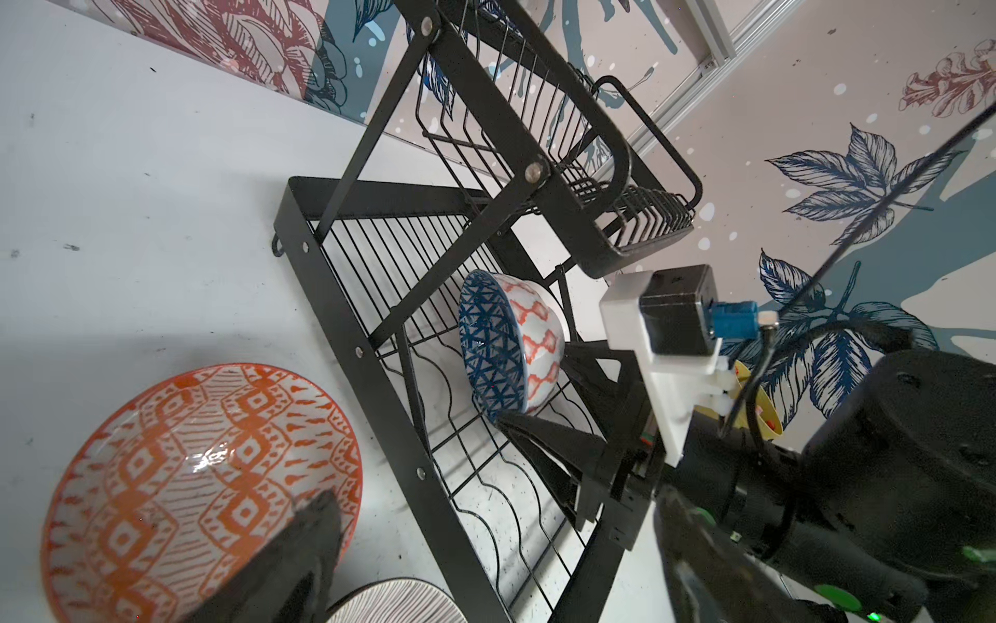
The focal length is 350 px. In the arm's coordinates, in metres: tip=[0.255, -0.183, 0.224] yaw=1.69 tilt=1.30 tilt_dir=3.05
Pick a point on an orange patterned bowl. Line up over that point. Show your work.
Orange patterned bowl: at (192, 476)
Spot straight below the gripper: (284, 596)
Offset right in the image ≈ -0.073 m
Offset up in the image ≈ 0.040 m
Image right, in the arm's axes = (cos(yaw), sin(yaw)) = (cos(1.69), sin(1.69)) = (-0.119, 0.993)
Image up, in the arm's axes = (-sin(yaw), cos(yaw)) = (-0.993, -0.119)
Move = offset right · image right + offset up · image up = -0.073 · (-0.119, 0.993) + 0.040 · (-0.993, -0.119) = (-0.031, -0.077) m
New position = tip + move = (0.255, -0.183) + (-0.031, -0.077) = (0.224, -0.260) m
Length of the move = √((-0.031)² + (-0.077)²) = 0.083 m
Lined up to begin with (within 0.02 m)? 0.083 ≥ 0.02, so no
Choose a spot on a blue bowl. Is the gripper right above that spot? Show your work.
Blue bowl: at (489, 327)
Spot straight below the gripper: (284, 596)
Offset right in the image ≈ 0.080 m
Offset up in the image ≈ 0.173 m
Image right, in the arm's axes = (cos(yaw), sin(yaw)) = (cos(1.69), sin(1.69)) = (-0.119, 0.993)
Image up, in the arm's axes = (-sin(yaw), cos(yaw)) = (-0.993, -0.119)
Move = offset right · image right + offset up · image up = 0.080 · (-0.119, 0.993) + 0.173 · (-0.993, -0.119) = (-0.181, 0.059) m
New position = tip + move = (0.255, -0.183) + (-0.181, 0.059) = (0.074, -0.124) m
Length of the move = √((-0.181)² + 0.059²) = 0.190 m
Lined up (within 0.02 m)? 0.190 ≥ 0.02, so no
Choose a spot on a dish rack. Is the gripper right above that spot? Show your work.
Dish rack: at (382, 245)
Spot straight below the gripper: (284, 596)
Offset right in the image ≈ -0.012 m (as if seen from straight overhead; perspective puts the point's pixel right of the landing spot)
Offset up in the image ≈ 0.306 m
Image right, in the arm's axes = (cos(yaw), sin(yaw)) = (cos(1.69), sin(1.69)) = (-0.119, 0.993)
Image up, in the arm's axes = (-sin(yaw), cos(yaw)) = (-0.993, -0.119)
Move = offset right · image right + offset up · image up = -0.012 · (-0.119, 0.993) + 0.306 · (-0.993, -0.119) = (-0.302, -0.048) m
New position = tip + move = (0.255, -0.183) + (-0.302, -0.048) = (-0.047, -0.231) m
Length of the move = √((-0.302)² + (-0.048)²) = 0.306 m
Lined up (within 0.02 m)? 0.306 ≥ 0.02, so no
